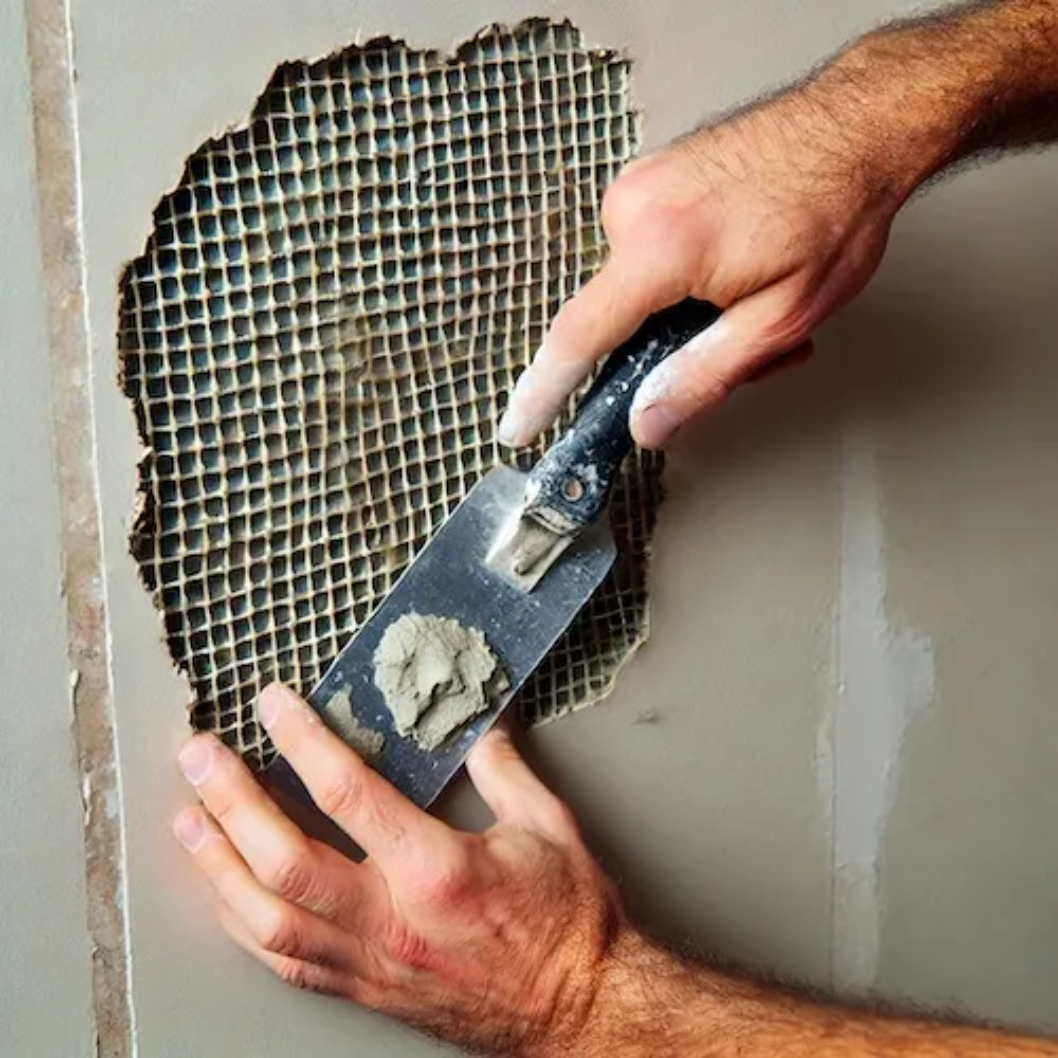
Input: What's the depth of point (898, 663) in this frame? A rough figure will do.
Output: 88 cm
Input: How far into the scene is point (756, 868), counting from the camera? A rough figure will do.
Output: 86 cm
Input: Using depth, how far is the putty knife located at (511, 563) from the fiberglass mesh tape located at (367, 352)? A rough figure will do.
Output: 9 cm
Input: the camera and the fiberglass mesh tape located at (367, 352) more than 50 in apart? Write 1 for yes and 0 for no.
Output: 0
